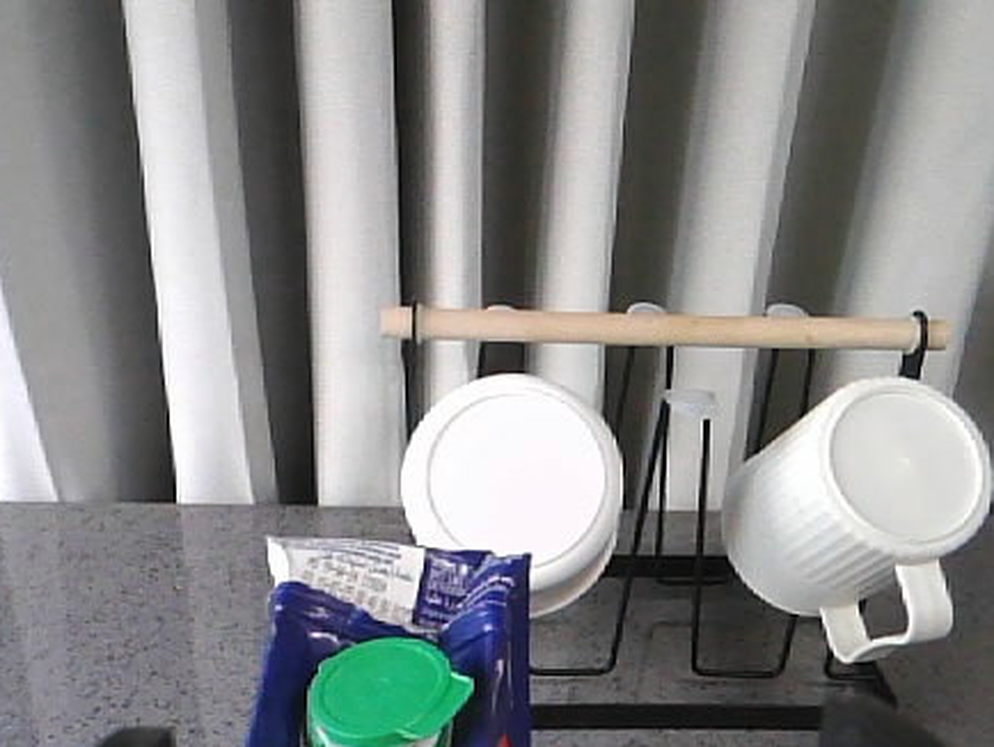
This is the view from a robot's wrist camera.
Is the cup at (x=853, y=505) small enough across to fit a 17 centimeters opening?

Yep

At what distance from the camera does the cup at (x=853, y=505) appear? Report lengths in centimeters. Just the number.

42.4

